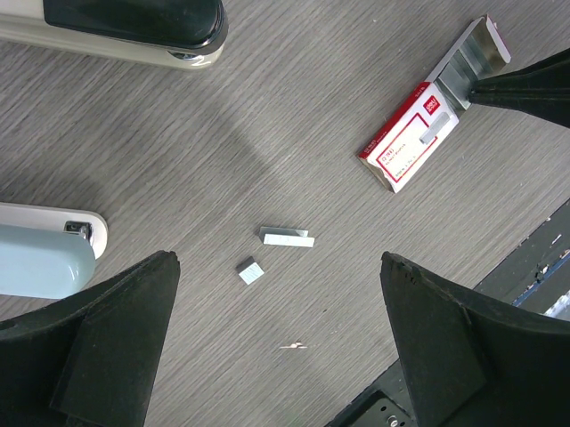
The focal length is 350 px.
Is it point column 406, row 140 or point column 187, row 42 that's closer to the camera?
point column 187, row 42
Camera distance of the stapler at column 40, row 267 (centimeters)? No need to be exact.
15 cm
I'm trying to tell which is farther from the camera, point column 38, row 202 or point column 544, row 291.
point column 544, row 291
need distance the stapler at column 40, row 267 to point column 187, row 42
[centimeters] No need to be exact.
12 cm
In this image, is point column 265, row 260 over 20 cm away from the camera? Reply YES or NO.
YES
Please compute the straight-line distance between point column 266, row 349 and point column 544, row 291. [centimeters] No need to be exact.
30 cm
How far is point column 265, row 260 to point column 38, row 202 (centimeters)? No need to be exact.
14 cm
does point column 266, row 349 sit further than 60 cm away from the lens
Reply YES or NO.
NO
